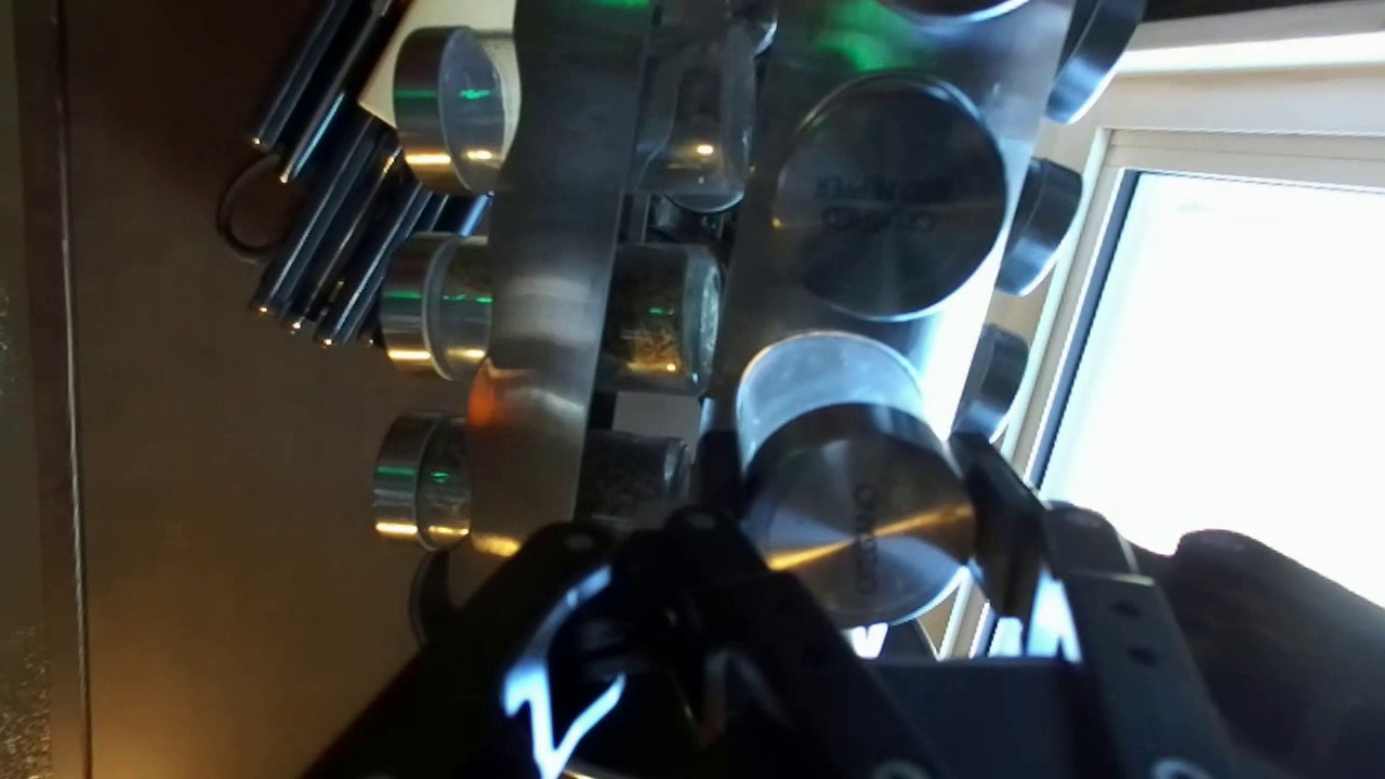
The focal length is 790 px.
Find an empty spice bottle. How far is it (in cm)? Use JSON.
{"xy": [860, 520], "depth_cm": 14.2}
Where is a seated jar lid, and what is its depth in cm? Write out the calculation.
Position in the image: (893, 196)
Edge pixels: (796, 137), (983, 258)
Size in the image = √((983 − 796)² + (258 − 137)²) = 223 px
Real size ≈ 4.6 cm
Depth = focal length × real size ÷ size in the image = 790 × 4.6 ÷ 223 = 16.3 cm
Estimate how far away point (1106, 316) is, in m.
0.62
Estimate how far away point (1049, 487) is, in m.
0.66
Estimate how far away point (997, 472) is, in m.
0.14
